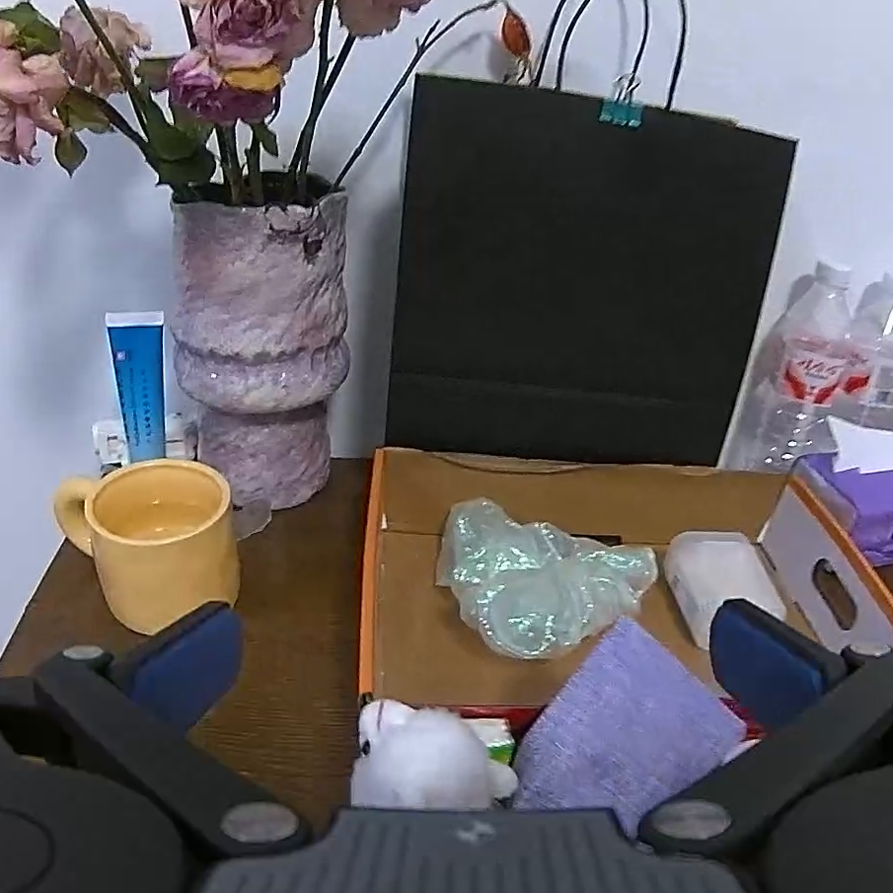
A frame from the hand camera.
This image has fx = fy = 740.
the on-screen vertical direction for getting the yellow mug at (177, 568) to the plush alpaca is down
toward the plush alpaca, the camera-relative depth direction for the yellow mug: closer
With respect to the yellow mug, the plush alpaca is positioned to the right in the frame.
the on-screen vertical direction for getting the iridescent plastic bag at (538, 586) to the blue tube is up
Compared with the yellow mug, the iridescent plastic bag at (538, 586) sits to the right in the photo.
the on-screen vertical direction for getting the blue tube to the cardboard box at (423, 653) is down
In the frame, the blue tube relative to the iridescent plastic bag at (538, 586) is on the left.
